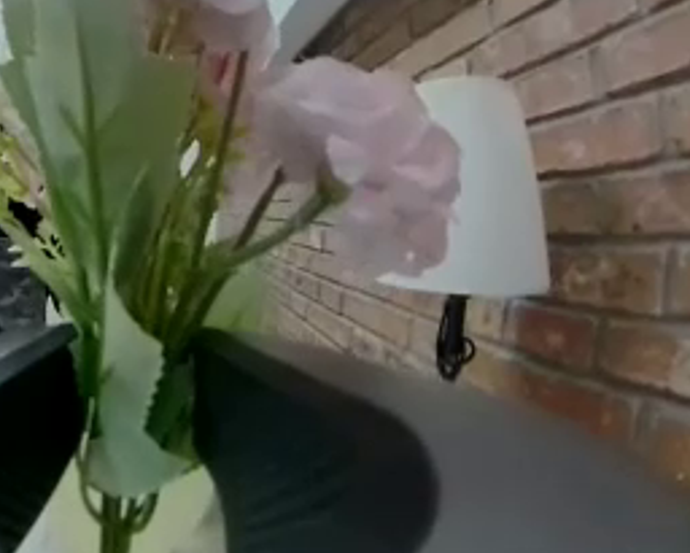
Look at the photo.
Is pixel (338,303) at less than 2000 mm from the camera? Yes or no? yes
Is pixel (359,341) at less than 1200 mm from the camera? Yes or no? yes
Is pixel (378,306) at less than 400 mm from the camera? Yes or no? no
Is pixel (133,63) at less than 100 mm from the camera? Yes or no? yes
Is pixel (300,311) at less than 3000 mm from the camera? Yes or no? yes
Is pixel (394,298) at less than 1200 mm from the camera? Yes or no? yes
